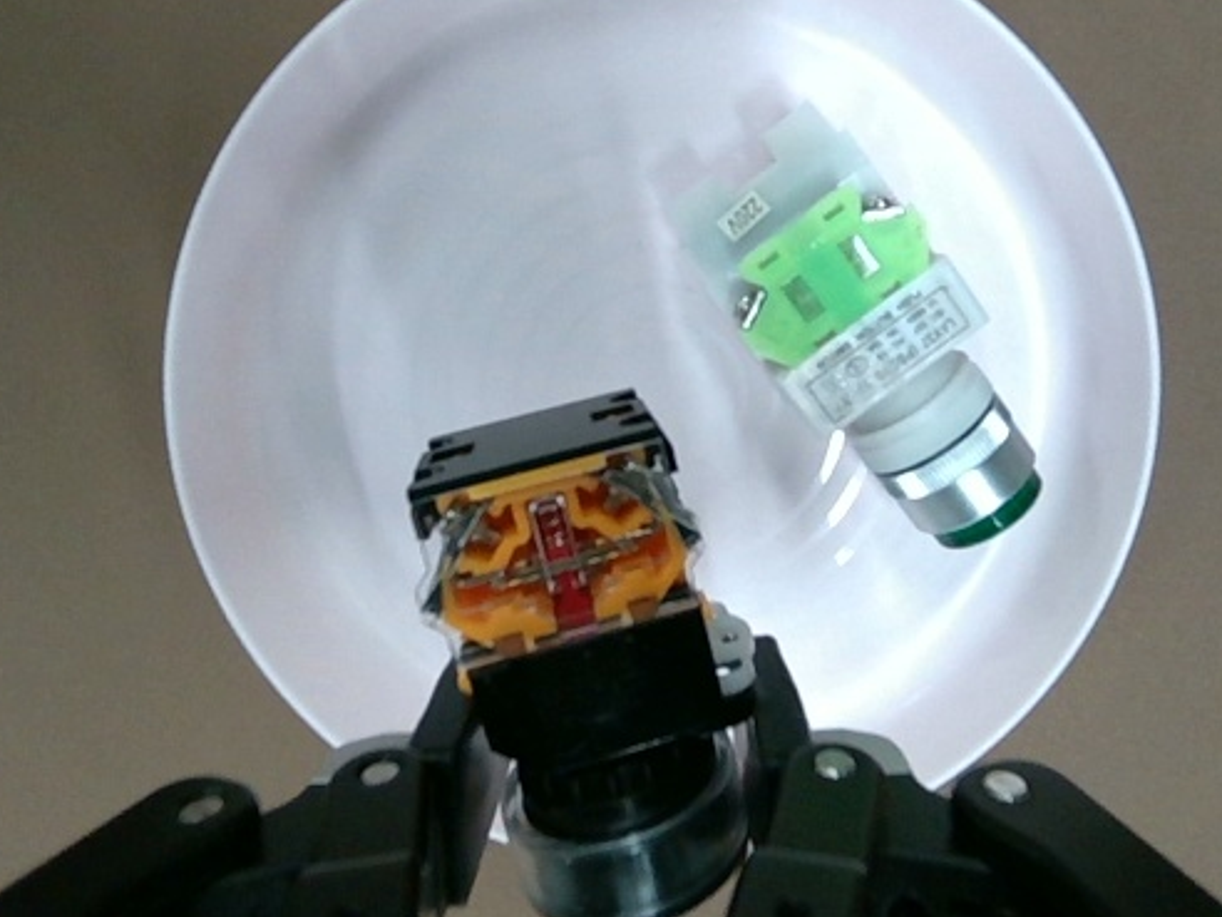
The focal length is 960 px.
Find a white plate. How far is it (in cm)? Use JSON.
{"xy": [433, 244], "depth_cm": 18.8}
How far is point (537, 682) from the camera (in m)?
0.12
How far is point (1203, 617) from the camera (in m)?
0.20
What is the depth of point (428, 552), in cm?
12.7
